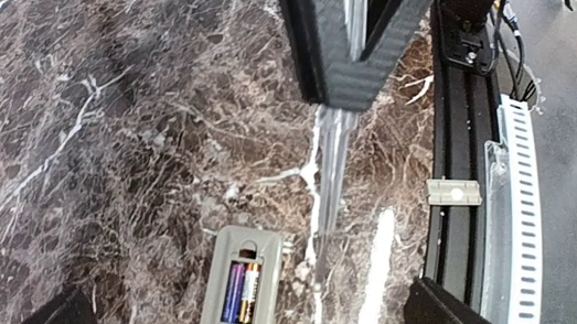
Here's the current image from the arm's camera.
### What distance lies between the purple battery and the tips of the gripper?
16.4 cm

